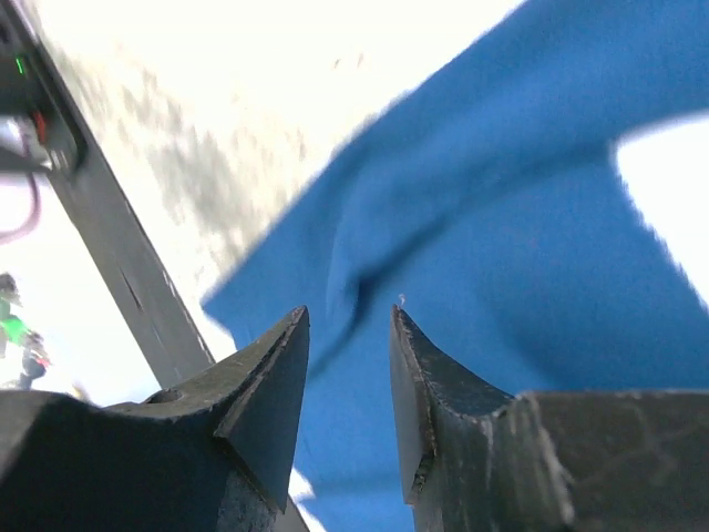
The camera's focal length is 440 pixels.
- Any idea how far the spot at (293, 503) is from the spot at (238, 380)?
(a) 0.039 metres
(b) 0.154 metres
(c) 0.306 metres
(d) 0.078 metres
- (c)
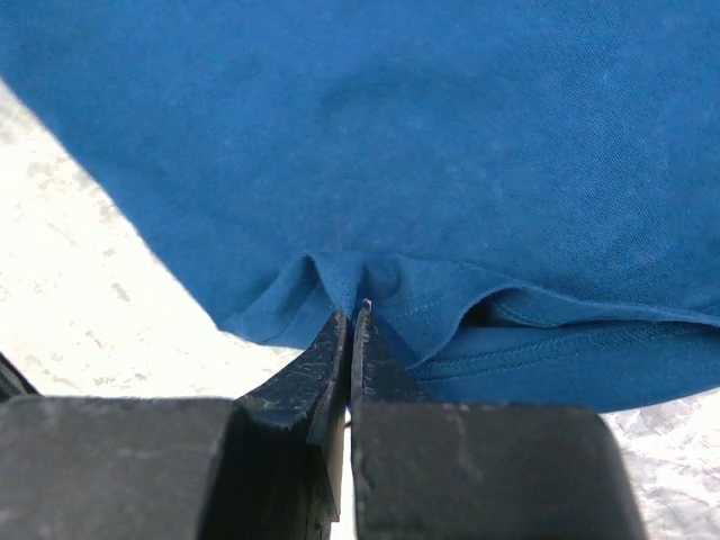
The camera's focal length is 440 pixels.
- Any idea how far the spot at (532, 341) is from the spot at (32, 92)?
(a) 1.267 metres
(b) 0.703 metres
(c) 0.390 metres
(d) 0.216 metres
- (d)
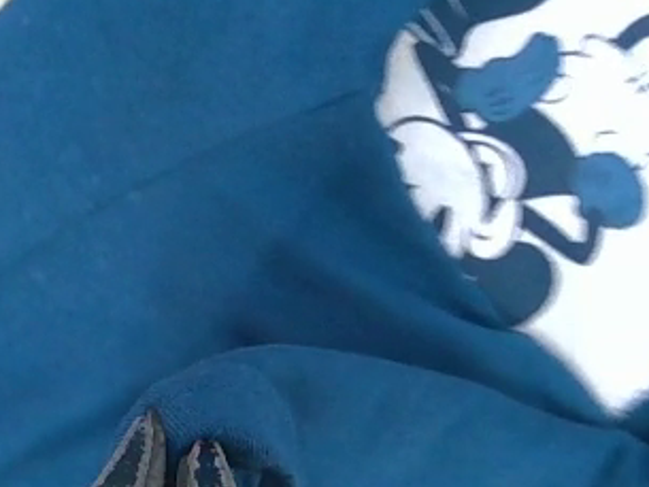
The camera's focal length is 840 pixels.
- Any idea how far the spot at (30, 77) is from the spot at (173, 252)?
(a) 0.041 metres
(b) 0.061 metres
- (b)
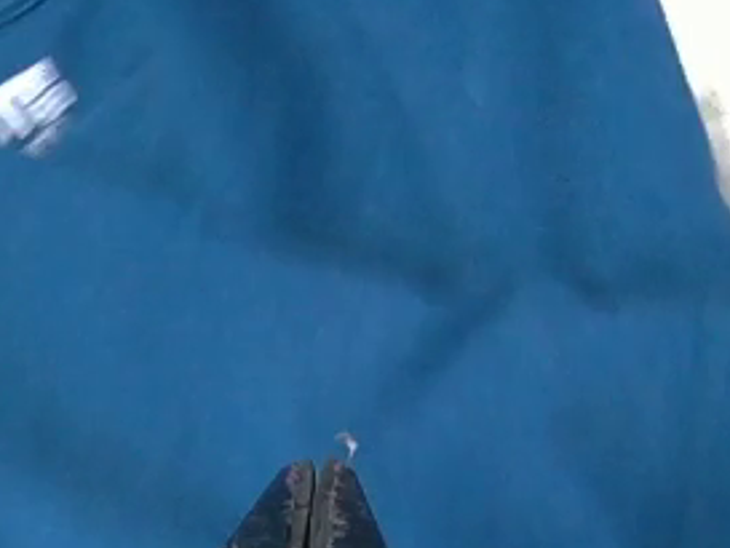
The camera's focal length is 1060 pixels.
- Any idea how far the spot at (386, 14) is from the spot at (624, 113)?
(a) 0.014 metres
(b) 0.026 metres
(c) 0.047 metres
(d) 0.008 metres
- (c)
